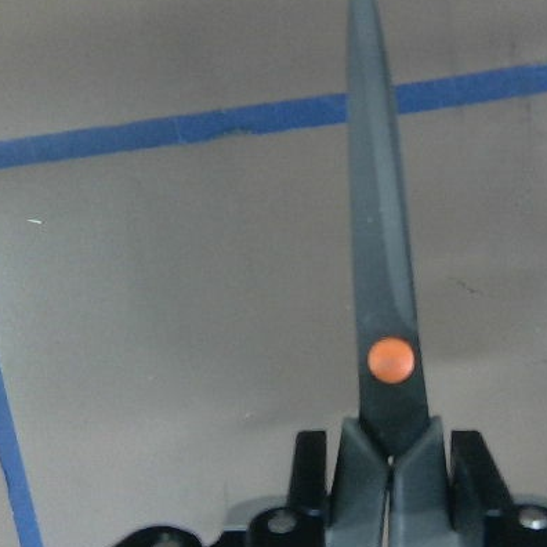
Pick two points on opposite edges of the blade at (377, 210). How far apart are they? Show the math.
Real size ≈ 1.2 cm
Endpoints: (351, 212), (404, 209)
Apparent size = √((404 - 351)² + (212 - 209)²) = 53 px
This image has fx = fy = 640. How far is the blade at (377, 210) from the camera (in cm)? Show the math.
Distance from the camera = focal length × real size / apparent size = 640 × 1.2 / 53 = 14.5 cm
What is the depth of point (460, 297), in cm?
23.4
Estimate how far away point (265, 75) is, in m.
0.23
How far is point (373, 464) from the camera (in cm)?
14.1
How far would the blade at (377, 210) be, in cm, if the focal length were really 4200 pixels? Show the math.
Distance from the camera = focal length × real size / apparent size = 4200 × 1.2 / 53 = 95.1 cm
